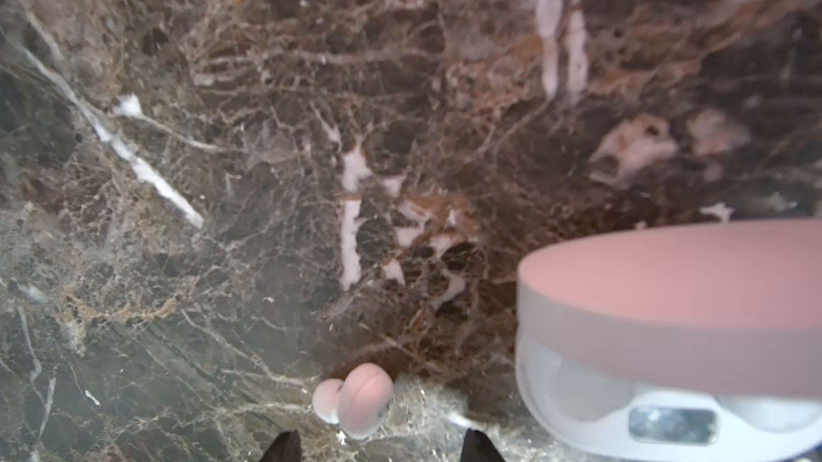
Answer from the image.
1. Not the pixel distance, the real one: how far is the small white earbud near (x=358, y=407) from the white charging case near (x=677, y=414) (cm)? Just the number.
7.4
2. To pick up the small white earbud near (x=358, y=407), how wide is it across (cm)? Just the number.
2.2
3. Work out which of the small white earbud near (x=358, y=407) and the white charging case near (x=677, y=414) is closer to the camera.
white charging case
